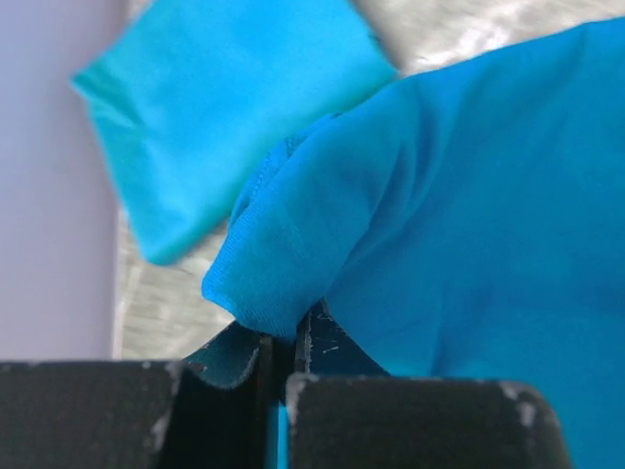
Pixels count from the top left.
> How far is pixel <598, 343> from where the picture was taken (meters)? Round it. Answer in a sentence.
Pixel <598, 343> sits 0.20 m from the camera.
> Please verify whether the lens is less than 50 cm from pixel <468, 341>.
Yes
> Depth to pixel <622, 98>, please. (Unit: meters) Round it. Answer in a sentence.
The depth of pixel <622, 98> is 0.20 m.
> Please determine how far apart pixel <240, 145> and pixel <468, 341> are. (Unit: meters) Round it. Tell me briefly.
Straight-line distance, pixel <240, 145> to pixel <468, 341>: 0.19 m.
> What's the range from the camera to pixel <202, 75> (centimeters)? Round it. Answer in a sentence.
From where the picture was taken, pixel <202, 75> is about 32 cm away.
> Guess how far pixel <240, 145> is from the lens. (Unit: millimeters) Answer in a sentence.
Relative to the camera, pixel <240, 145> sits at a depth of 296 mm.
